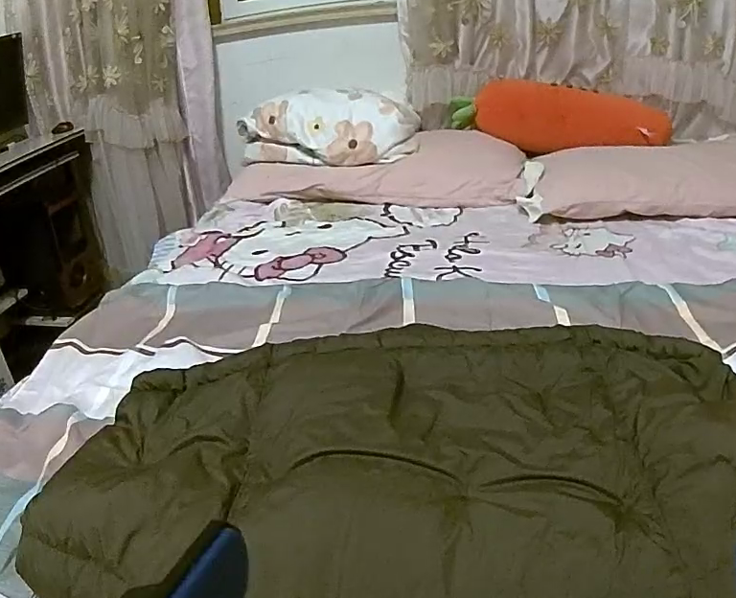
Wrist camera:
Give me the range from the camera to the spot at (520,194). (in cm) 118.5
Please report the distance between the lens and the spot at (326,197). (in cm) 128.0
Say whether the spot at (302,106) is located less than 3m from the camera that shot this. yes
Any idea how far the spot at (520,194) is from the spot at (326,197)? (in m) 0.417
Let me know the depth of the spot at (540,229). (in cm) 108.4
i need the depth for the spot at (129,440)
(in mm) 468
